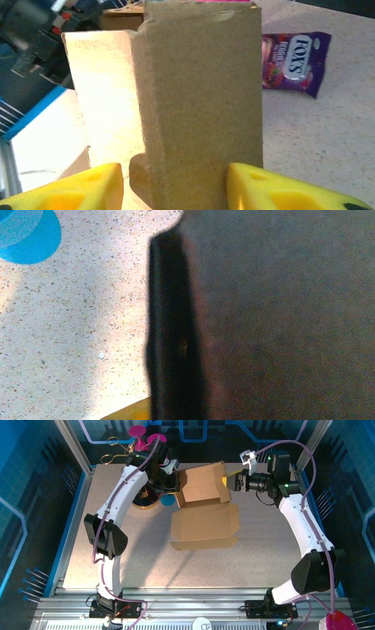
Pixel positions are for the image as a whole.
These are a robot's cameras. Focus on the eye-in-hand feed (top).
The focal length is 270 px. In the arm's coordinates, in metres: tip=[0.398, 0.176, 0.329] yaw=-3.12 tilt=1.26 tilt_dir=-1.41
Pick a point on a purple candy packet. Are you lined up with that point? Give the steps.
Purple candy packet: at (294, 69)
Where the gripper would land, going straight down: (174, 176)
Error right in the picture: about 0.088 m
Error up in the picture: about 0.271 m
Picture right, in the arm's axes = (cos(yaw), sin(yaw)) = (cos(-3.12), sin(-3.12)) = (-1.000, -0.022)
Picture up, in the arm's axes = (-sin(yaw), cos(yaw)) = (0.022, -1.000)
Move = error right * picture right + error up * picture up = 0.088 * (-1.000, -0.022) + 0.271 * (0.022, -1.000) = (-0.082, -0.273) m
Target = tip + move = (0.398, 0.176) + (-0.082, -0.273) = (0.316, -0.097) m
Distance to move = sqrt((-0.082)^2 + (-0.273)^2) = 0.285 m
Lined up (within 0.02 m)? 0.285 >= 0.02, so no
